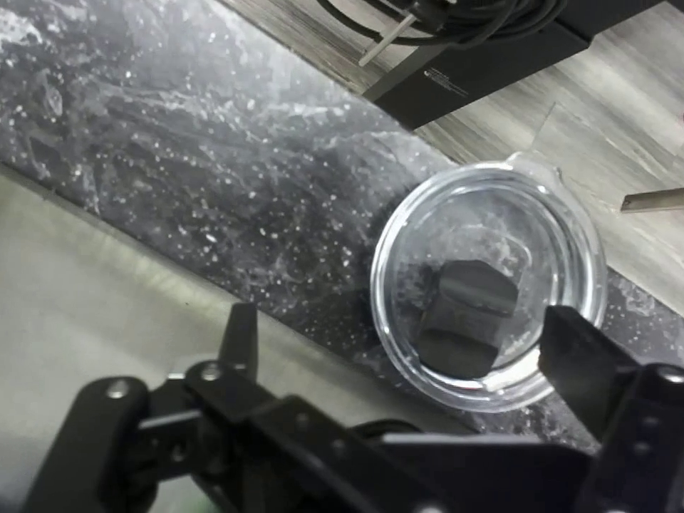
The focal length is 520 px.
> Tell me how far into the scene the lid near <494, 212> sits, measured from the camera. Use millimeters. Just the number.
197
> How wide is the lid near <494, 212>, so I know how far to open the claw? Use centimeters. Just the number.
8.6
